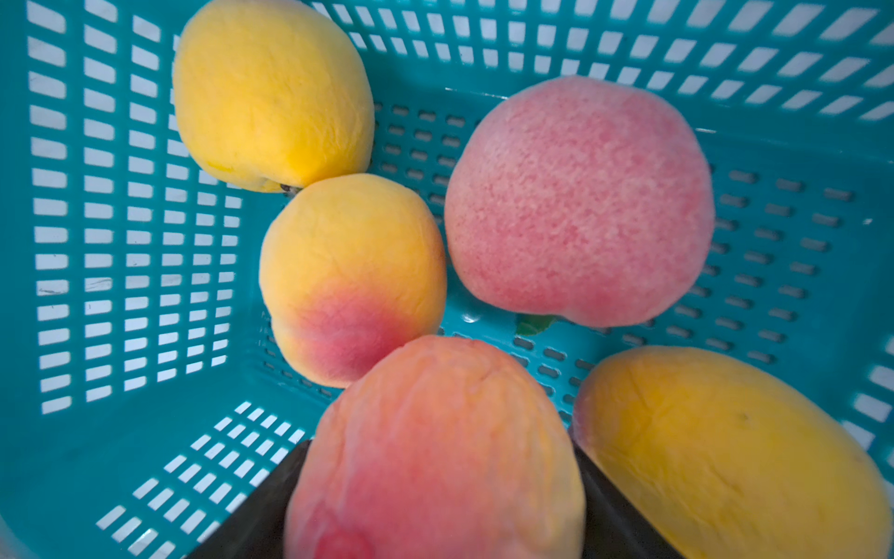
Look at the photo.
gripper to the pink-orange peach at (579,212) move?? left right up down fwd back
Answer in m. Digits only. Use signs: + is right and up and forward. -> [0.036, 0.066, 0.016]
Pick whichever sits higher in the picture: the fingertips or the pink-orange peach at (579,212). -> The pink-orange peach at (579,212).
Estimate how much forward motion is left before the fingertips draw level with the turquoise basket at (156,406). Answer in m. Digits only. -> 0.064
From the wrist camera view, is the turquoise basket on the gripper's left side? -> Yes.
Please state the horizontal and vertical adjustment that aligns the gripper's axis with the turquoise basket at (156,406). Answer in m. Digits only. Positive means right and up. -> [-0.159, -0.051]
